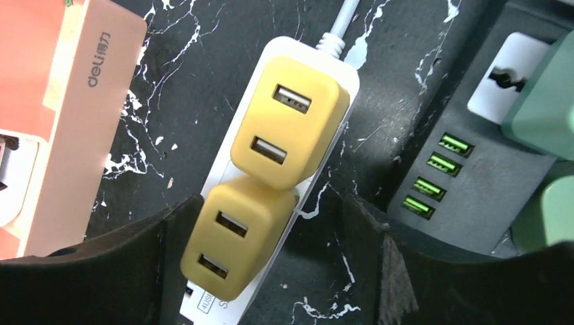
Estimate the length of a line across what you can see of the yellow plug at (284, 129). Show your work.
Actual size ≈ 3.8 cm
Opposite edges: (260, 179), (314, 70)
Size in the image = √((314 − 260)² + (179 − 70)²) = 122 px
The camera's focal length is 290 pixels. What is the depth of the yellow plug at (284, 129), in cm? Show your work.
Depth = focal length × actual size ÷ size in the image = 290 × 3.8 ÷ 122 = 9.0 cm
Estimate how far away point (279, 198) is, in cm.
10.9
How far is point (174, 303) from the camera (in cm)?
11.2
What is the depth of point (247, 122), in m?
0.094
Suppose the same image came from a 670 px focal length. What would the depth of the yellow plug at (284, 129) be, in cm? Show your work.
Depth = focal length × actual size ÷ size in the image = 670 × 3.8 ÷ 122 = 20.9 cm
